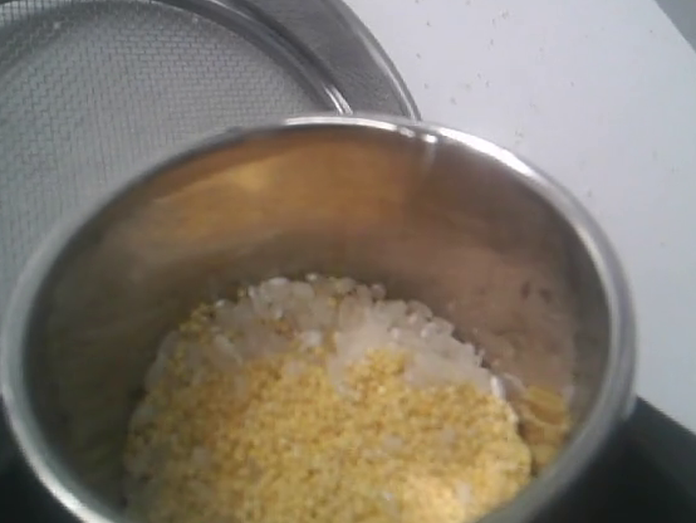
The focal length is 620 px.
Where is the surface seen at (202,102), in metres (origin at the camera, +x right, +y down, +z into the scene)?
(-0.057, -0.062, 0.239)

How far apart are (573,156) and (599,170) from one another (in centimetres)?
1.7

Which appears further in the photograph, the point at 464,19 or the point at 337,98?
the point at 464,19

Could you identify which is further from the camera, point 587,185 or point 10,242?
point 587,185

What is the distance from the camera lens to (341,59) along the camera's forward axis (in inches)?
9.62

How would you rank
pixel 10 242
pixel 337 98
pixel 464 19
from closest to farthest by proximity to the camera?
1. pixel 10 242
2. pixel 337 98
3. pixel 464 19

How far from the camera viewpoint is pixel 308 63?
0.253m

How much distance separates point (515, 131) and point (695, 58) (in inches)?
5.81

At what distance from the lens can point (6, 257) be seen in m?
0.206

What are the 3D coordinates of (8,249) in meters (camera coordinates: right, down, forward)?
(-0.112, -0.004, 0.206)

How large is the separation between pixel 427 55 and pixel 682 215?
166mm

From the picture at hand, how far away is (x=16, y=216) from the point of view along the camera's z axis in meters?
0.209

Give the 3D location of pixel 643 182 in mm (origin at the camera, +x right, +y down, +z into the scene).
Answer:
(158, -42, 332)

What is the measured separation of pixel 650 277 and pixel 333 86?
0.632 ft

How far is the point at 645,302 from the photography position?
318mm

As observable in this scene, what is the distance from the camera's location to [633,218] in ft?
1.067

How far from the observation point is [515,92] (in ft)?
1.024

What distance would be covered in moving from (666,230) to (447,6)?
165 mm

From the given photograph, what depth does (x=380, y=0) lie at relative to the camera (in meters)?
0.292

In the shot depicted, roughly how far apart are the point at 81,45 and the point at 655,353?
0.964 feet

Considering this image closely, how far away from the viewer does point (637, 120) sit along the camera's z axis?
33.9 cm

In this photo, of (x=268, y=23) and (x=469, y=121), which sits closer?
(x=268, y=23)

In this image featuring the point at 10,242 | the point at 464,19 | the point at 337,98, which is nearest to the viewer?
the point at 10,242
